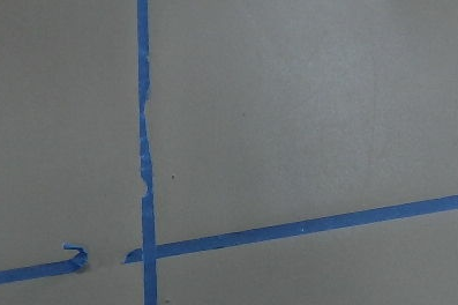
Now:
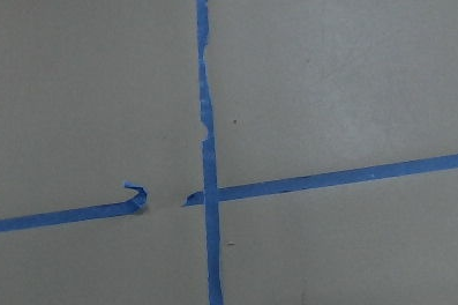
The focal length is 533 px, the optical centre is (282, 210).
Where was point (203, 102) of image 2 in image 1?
[143, 158]
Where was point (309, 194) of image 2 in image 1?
[242, 250]
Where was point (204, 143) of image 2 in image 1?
[144, 200]
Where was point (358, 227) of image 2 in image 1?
[287, 281]
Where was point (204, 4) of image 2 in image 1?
[145, 58]
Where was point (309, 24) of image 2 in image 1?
[245, 78]
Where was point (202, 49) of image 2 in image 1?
[142, 104]
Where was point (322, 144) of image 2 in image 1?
[255, 199]
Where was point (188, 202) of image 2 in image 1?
[127, 260]
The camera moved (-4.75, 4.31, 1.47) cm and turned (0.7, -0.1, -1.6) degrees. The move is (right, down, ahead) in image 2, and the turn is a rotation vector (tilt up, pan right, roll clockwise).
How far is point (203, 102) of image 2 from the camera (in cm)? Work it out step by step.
Same point in image 1: (143, 158)
Lens distortion: small
With the camera's turn undone = (143, 158) rotated by (-0.7, 0.1, 1.6) degrees = (146, 161)
Parallax in y = 161 - 102 = 59 px
Pixels from centre = 161 - 210 = -49 px
Depth = (focal length × move down - pixels from centre × move ahead) / parallax = (533 × 4.31 - (-49) × 1.47) / 59 = (2297.23 - (-72.03)) / 59 = 2369.26 / 59 = 40.2 cm
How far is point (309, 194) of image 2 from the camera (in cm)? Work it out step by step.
Same point in image 1: (242, 250)
Lens distortion: small
With the camera's turn undone = (242, 250) rotated by (-0.7, 0.1, 1.6) degrees = (242, 255)
Parallax in x = 242 - 309 = -67 px
Pixels from centre = 242 - 282 = -40 px
Depth = (focal length × move right - pixels from centre × move ahead) / parallax = (533 × (-4.75) - (-40) × 1.47) / (-67) = (-2531.75 - (-58.8)) / (-67) = -2472.95 / (-67) = 36.9 cm
